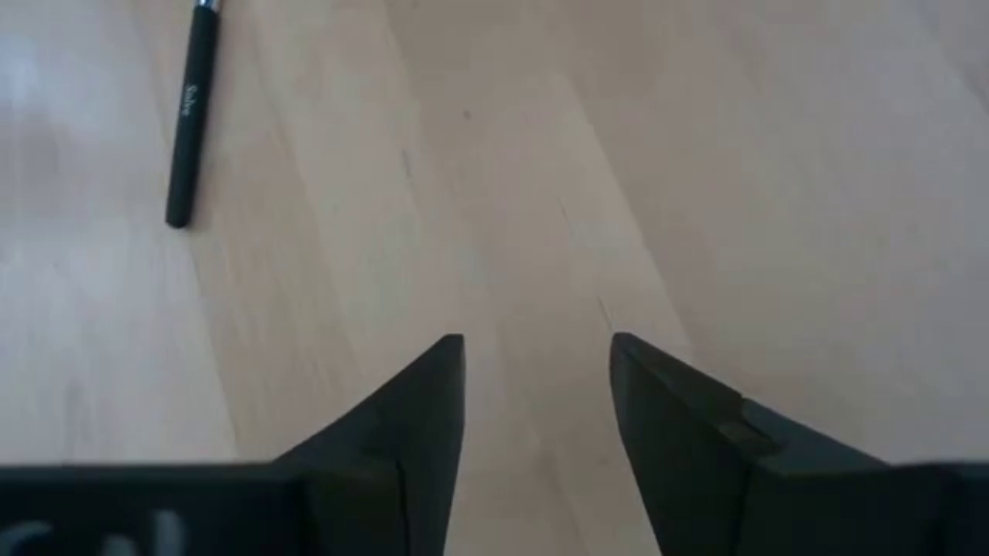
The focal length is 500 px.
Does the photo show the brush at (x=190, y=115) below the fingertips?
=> No.
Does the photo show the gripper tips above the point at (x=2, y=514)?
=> Yes.
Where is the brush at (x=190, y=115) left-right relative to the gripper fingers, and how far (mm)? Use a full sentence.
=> The sideways correction needed to align the end effector with the brush at (x=190, y=115) is 123 mm left.
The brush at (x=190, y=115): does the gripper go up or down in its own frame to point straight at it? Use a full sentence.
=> In the gripper's own frame, the vertical direction toward the brush at (x=190, y=115) is up.
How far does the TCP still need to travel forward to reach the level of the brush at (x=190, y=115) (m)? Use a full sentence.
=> Only counting the approach direction, the brush at (x=190, y=115) is forward of the fingertip plane by 0.097 m.
